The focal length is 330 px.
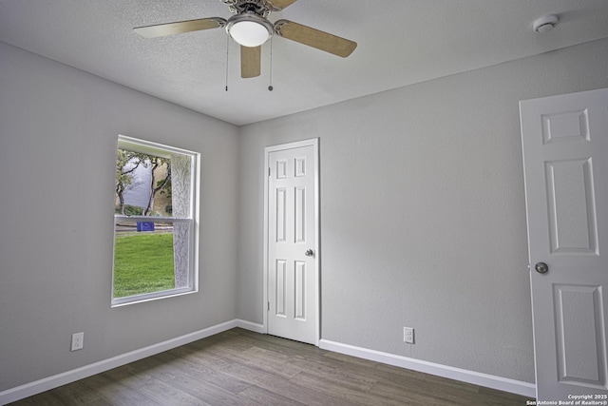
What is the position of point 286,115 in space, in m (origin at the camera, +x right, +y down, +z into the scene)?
(-0.21, -1.06, 3.95)

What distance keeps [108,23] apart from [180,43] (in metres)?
0.46

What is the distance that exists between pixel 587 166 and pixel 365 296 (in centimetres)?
203

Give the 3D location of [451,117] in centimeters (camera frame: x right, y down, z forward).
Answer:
(131, -76, 289)

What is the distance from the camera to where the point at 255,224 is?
4145 mm

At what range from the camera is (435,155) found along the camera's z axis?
2953 millimetres

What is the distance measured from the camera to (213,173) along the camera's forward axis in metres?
3.99

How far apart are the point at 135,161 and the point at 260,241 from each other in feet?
5.44

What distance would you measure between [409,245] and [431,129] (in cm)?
108

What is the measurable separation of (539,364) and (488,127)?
5.89 ft

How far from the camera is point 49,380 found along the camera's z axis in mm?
2514

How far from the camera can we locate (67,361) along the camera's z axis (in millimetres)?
2631

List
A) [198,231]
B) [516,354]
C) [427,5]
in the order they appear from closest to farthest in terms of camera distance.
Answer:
[427,5]
[516,354]
[198,231]

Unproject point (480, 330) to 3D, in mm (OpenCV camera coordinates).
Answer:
(1438, 1039, 2664)

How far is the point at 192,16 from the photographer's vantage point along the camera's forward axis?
7.01 ft

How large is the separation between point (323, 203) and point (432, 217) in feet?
3.78

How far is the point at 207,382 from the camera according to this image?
2.68 meters

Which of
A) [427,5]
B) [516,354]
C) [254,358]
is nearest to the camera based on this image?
[427,5]

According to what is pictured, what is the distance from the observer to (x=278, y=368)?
2.96 metres

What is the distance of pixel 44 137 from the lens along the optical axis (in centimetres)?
257

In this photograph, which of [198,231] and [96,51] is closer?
[96,51]

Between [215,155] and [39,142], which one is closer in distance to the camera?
[39,142]

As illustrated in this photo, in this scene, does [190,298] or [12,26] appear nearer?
[12,26]
